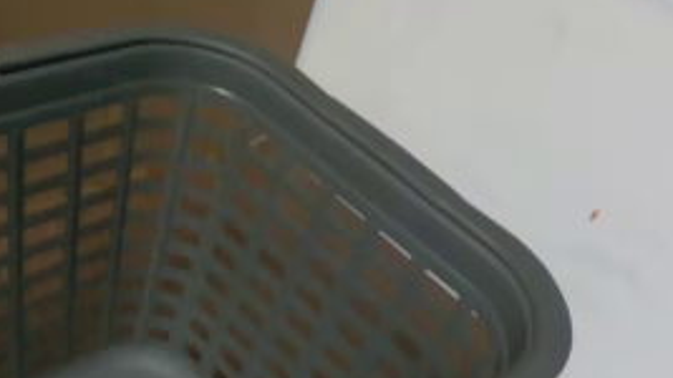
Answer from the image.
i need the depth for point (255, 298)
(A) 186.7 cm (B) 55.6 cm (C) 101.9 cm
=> B
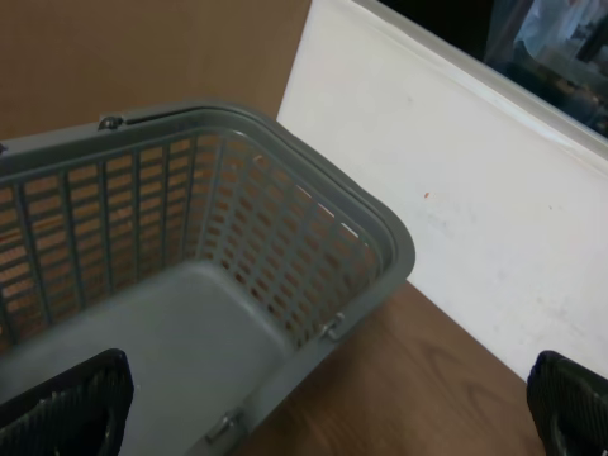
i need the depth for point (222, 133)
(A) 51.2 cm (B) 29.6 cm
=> A
